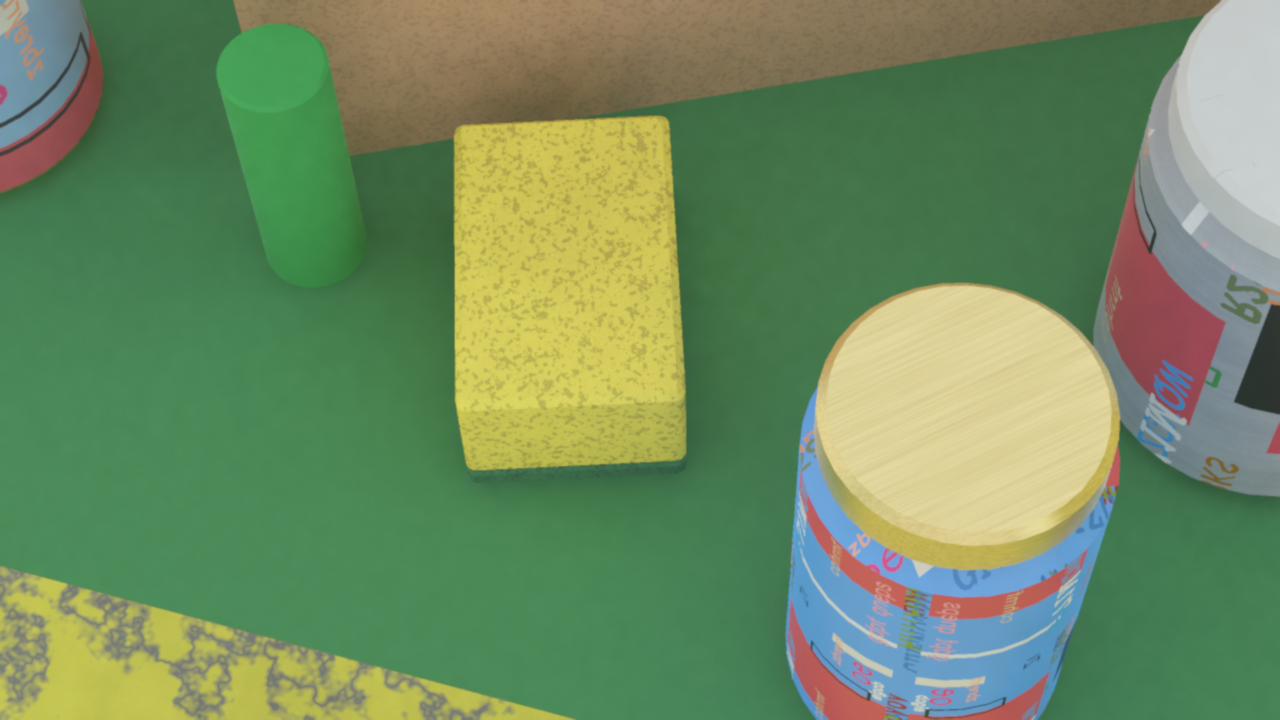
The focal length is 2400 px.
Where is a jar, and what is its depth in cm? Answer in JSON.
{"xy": [948, 508], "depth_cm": 47.4}
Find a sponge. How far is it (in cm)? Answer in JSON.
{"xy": [567, 300], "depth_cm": 59.7}
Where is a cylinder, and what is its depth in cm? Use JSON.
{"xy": [293, 153], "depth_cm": 59.5}
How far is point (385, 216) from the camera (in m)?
0.660
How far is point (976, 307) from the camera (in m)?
0.497
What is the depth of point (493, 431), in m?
0.593
